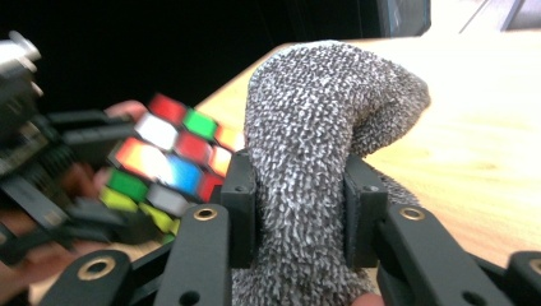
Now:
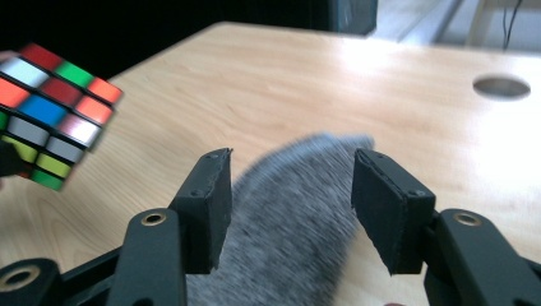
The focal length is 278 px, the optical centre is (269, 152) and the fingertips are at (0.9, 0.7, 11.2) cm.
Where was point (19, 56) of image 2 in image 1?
[149, 111]
